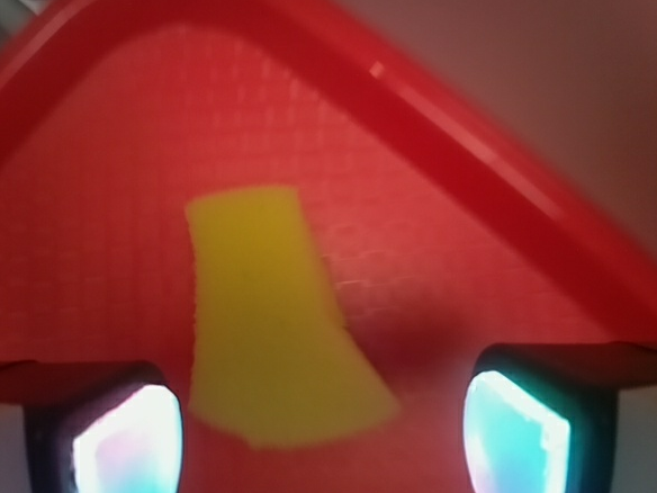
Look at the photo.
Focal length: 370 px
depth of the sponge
Measured from the camera, the sponge is 76mm away.
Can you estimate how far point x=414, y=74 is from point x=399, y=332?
The segment joining point x=399, y=332 and point x=414, y=74 has a length of 72mm.
